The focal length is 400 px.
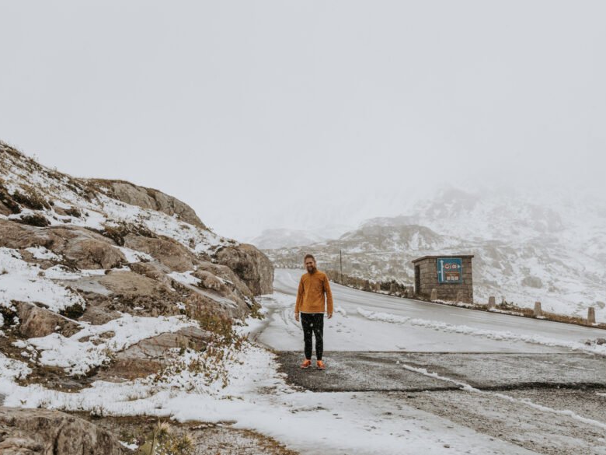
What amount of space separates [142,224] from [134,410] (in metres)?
11.9

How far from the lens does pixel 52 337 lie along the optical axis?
21.8 feet

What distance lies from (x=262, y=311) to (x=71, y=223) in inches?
292

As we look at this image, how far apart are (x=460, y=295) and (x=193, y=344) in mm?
20820

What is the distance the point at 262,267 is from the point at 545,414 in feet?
56.6

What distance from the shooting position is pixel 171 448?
9.68 feet

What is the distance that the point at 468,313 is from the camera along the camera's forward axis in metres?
18.7

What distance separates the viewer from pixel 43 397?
4.68m

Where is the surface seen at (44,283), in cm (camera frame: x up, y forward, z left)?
(-111, 799, 511)

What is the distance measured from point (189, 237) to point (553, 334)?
14560 millimetres

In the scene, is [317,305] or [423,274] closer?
[317,305]

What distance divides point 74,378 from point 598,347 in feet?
38.7

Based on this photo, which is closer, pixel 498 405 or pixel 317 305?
pixel 498 405

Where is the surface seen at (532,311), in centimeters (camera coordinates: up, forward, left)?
(-436, 2070, -1190)

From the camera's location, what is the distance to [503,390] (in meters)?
5.88

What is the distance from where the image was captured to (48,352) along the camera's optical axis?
6205mm

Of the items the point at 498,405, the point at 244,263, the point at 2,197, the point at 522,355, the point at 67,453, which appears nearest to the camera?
the point at 67,453

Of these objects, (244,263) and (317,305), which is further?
(244,263)

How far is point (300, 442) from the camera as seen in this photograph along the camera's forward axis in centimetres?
366

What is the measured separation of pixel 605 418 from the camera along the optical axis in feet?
15.1

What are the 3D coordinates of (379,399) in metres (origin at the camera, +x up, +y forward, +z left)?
(-2.21, 5.16, -0.99)

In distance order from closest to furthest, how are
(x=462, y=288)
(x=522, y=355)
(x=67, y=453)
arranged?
(x=67, y=453), (x=522, y=355), (x=462, y=288)

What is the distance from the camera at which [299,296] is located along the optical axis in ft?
25.6
